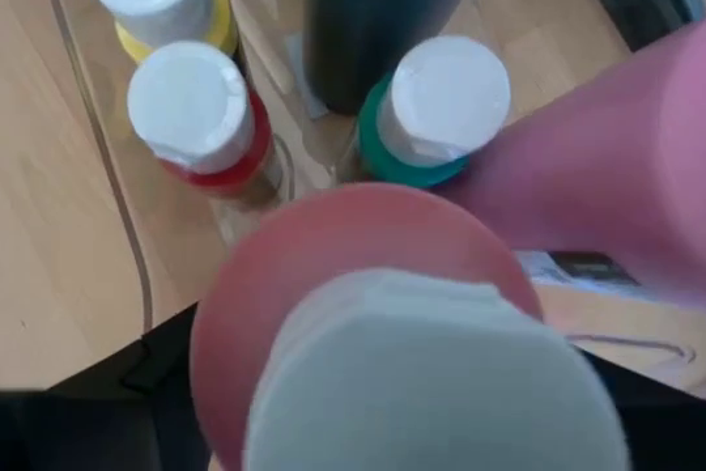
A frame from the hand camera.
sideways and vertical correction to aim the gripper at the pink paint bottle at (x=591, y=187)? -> In the plane perpendicular to the gripper's axis, the tool must move to align with the pink paint bottle at (x=591, y=187) by 1.5 in right and 1.5 in up.
